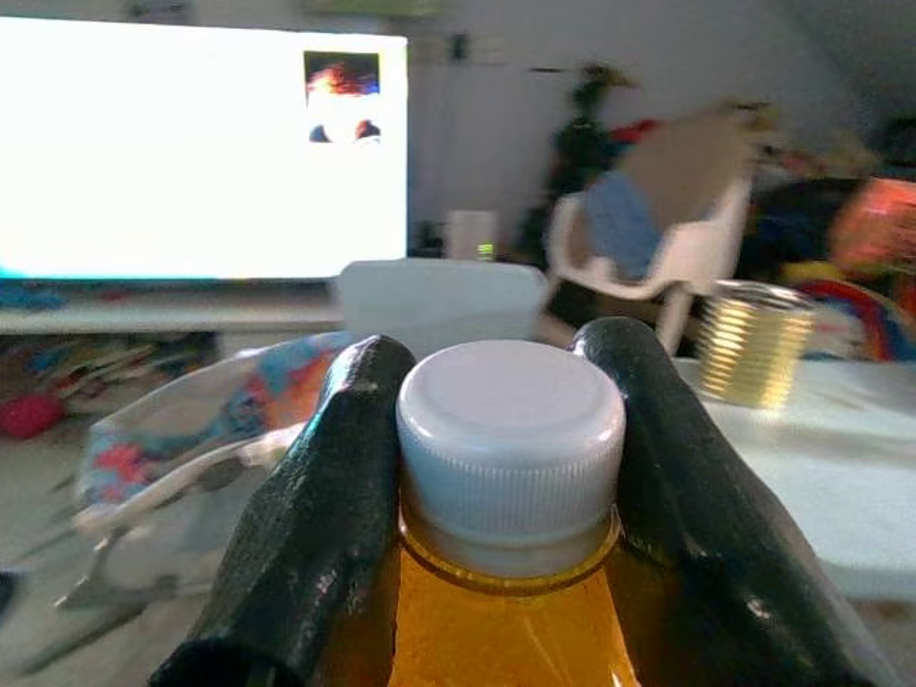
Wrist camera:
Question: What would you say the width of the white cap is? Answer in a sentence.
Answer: The physical width of the white cap comes out to 2.5 cm.

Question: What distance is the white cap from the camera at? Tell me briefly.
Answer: The white cap is at a depth of 6.5 cm.

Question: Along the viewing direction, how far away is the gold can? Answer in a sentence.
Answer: The image puts the gold can at a depth of 87.5 cm.

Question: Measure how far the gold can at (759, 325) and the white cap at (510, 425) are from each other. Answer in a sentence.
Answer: The segment joining the gold can at (759, 325) and the white cap at (510, 425) has a length of 92.7 cm.

